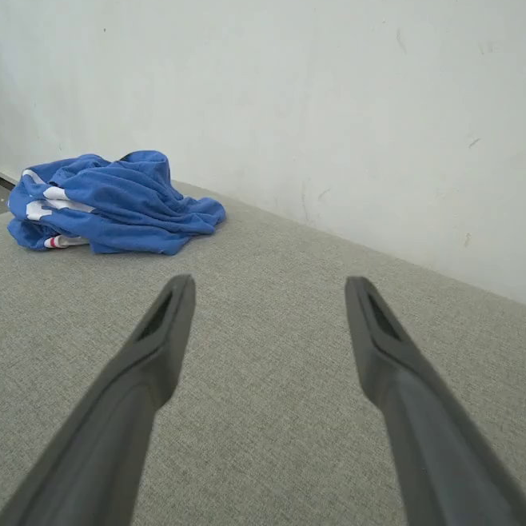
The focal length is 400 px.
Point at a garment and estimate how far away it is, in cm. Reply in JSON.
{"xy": [90, 201], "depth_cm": 39.1}
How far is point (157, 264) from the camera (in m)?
0.395
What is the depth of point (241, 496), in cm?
20.8
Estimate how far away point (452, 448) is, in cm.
6.0
